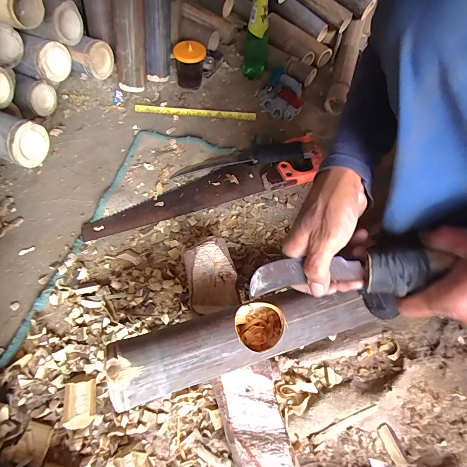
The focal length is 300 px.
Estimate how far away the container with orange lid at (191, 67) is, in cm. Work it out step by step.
Edges: (189, 39), (189, 89)
Real size across the line of sight ~ 12.7 cm
Apparent size = 89 - 39 = 50 px
Distance from the camera = focal length * real size / apparent size = 300 * 12.7 / 50 = 76.2 cm
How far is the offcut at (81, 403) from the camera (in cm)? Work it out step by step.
Edges: (81, 379), (78, 429)
Real size across the line of sight ~ 6.7 cm
Apparent size = sqrt((81 - 78)**2 + (429 - 379)**2) = 50 px
Distance from the camera = focal length * real size / apparent size = 300 * 6.7 / 50 = 40.2 cm
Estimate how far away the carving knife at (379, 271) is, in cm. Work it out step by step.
Edges: (257, 268), (449, 267)
Real size across the line of sight ~ 20.2 cm
Apparent size = sqrt((449 - 257)**2 + (268 - 267)**2) = 192 px
Distance from the camera = focal length * real size / apparent size = 300 * 20.2 / 192 = 31.6 cm
